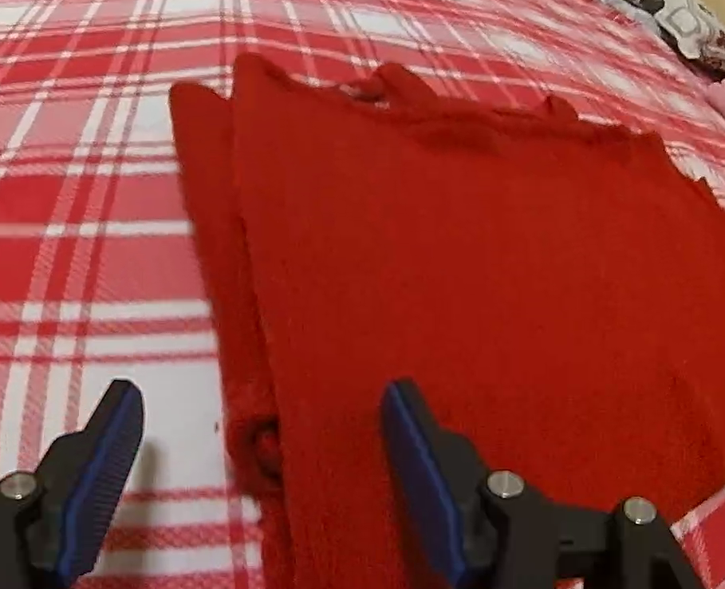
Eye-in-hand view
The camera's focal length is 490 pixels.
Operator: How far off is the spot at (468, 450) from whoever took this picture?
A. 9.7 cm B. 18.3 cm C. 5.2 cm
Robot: A. 9.7 cm
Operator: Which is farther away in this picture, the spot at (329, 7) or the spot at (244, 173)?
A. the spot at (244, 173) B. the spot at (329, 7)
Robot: B. the spot at (329, 7)
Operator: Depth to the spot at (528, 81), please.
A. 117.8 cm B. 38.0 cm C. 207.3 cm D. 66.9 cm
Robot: B. 38.0 cm
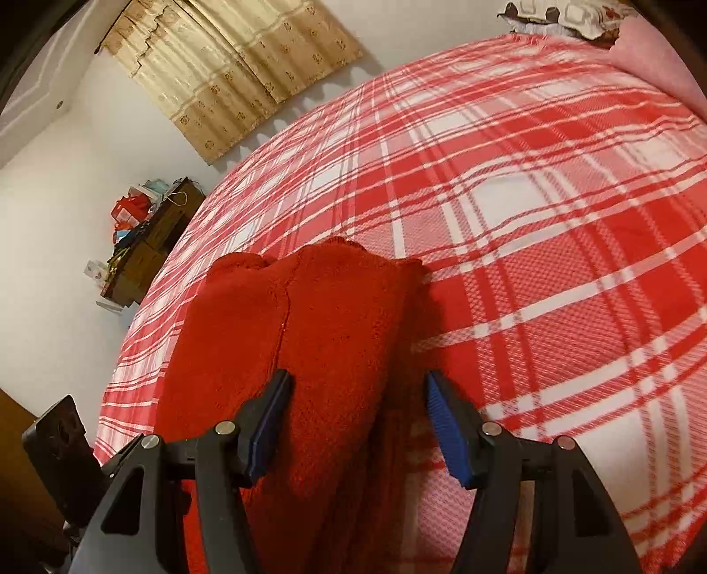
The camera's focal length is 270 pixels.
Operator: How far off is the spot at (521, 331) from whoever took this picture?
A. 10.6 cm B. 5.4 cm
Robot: A. 10.6 cm
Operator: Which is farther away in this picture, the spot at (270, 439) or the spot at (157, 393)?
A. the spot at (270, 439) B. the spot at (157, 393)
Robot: B. the spot at (157, 393)
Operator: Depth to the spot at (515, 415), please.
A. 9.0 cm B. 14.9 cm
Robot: A. 9.0 cm
